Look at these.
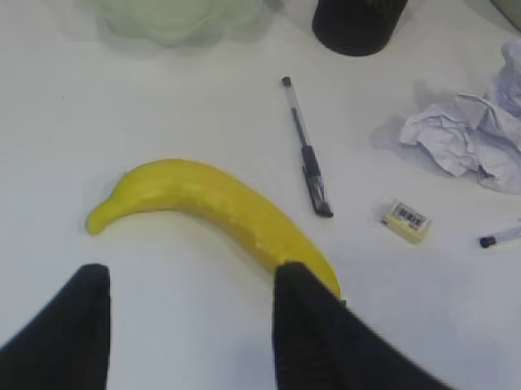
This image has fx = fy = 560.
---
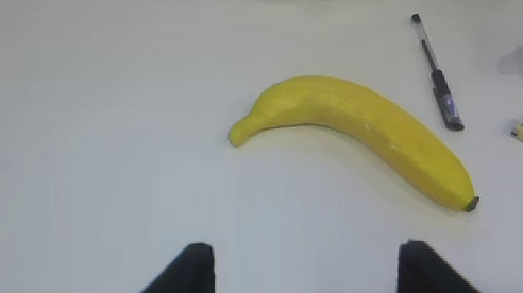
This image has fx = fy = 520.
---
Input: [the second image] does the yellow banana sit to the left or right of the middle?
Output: Right.
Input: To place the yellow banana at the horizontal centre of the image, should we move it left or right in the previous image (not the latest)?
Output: Right.
